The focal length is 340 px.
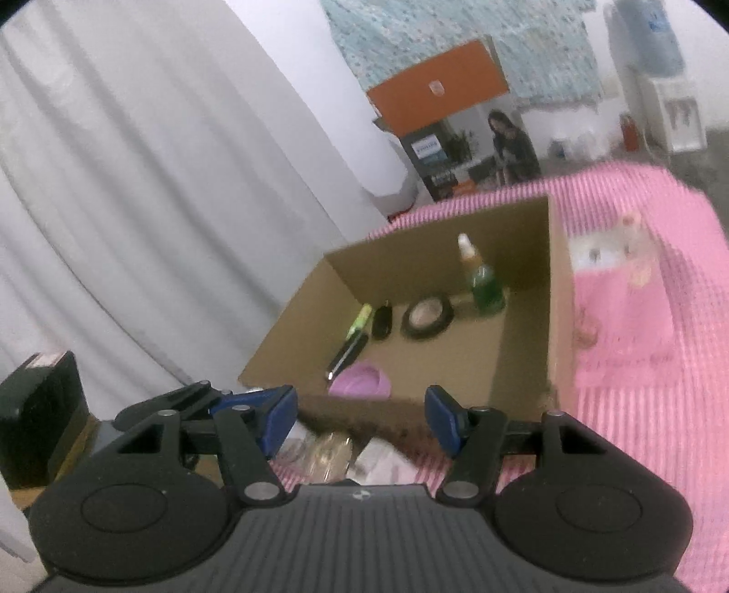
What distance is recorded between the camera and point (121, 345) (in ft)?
2.973

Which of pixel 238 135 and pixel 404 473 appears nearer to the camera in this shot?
pixel 404 473

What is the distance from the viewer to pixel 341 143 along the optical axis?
135.2 cm

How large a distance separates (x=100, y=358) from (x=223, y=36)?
136.7 centimetres

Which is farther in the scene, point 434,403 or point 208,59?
point 208,59

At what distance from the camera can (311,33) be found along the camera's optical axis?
49.25 inches

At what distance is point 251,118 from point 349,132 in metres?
0.450

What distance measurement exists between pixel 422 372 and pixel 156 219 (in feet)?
3.603

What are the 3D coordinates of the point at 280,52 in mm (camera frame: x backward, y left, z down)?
(-1105, 349, -1093)

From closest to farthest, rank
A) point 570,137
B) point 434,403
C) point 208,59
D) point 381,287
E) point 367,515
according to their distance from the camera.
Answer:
1. point 367,515
2. point 434,403
3. point 381,287
4. point 208,59
5. point 570,137

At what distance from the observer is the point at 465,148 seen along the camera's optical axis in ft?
3.338

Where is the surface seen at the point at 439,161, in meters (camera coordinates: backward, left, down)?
(-1.081, -0.264, -0.519)

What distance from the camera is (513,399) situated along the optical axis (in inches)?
10.67

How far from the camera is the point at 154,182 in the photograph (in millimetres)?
993

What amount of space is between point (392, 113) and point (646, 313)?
100.5cm

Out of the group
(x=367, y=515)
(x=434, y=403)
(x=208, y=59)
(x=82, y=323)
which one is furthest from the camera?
(x=208, y=59)

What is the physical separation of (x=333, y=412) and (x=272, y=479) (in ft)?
0.700

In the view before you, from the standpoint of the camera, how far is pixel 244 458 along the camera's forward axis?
0.221 feet

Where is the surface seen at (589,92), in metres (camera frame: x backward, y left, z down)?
(-1.075, -1.057, -1.021)

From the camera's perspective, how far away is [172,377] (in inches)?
40.91

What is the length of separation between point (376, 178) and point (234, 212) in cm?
67.6

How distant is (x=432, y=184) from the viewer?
1.154 m

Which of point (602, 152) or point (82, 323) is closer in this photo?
point (82, 323)
